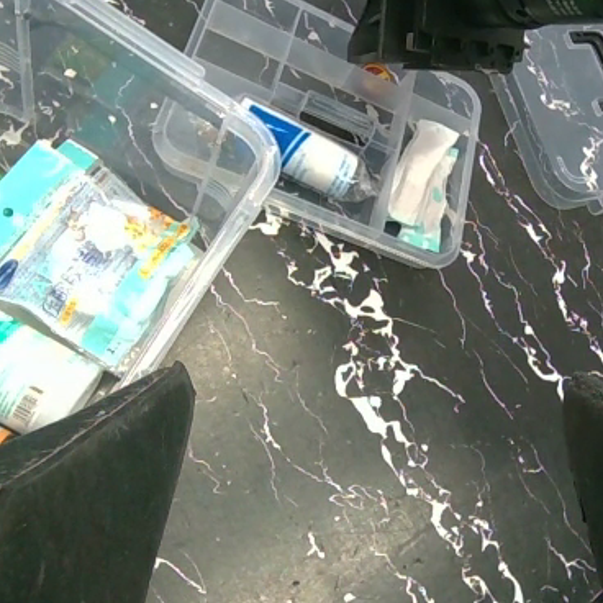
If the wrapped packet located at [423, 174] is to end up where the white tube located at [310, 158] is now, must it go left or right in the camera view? left
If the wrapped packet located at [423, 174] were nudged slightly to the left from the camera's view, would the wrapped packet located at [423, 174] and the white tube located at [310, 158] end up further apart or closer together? closer together
